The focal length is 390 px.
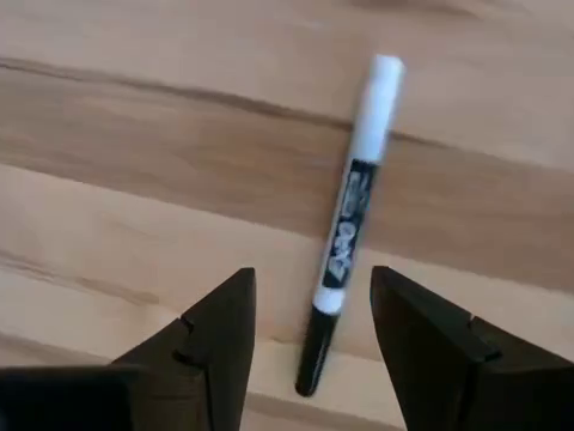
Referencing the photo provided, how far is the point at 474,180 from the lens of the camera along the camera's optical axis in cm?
13.0

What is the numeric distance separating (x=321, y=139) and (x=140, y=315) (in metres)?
0.112

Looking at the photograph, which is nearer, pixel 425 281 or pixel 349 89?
pixel 349 89

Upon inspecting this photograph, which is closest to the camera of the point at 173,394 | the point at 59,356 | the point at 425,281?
the point at 173,394

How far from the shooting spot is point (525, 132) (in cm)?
12.2

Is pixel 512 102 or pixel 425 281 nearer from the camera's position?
pixel 512 102

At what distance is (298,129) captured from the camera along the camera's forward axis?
5.08 inches

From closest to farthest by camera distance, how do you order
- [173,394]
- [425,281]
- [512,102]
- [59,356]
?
[173,394] → [512,102] → [425,281] → [59,356]

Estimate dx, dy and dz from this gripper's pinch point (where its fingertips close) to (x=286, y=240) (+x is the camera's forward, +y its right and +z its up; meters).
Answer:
(0.038, -0.009, 0.009)

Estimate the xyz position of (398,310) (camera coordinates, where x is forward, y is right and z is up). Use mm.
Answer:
(85, 24, -21)

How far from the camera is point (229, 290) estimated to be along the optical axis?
0.088m

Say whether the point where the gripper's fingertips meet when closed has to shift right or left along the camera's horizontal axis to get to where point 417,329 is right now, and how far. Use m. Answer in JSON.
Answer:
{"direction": "right", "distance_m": 0.017}

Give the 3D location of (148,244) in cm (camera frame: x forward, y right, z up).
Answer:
(15.5, -5.6, -1.2)

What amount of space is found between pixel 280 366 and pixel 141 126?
11.7 centimetres

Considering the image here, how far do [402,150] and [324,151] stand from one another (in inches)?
1.00

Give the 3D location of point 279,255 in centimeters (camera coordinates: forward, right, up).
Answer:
(15.0, -0.3, -1.6)

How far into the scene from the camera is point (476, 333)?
0.067 meters

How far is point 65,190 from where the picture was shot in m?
0.148

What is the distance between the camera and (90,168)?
0.143 metres

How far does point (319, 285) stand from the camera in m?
0.153

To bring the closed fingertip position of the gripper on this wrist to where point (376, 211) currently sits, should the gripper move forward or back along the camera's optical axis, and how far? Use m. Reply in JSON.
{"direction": "forward", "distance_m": 0.029}

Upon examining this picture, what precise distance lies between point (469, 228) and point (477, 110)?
0.041 metres

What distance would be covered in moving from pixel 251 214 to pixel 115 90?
0.209 feet

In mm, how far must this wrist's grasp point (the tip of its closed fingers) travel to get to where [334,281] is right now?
43

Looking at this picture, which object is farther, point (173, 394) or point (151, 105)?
point (151, 105)

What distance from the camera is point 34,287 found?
17.1cm

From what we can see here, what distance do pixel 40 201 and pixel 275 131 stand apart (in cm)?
10.0
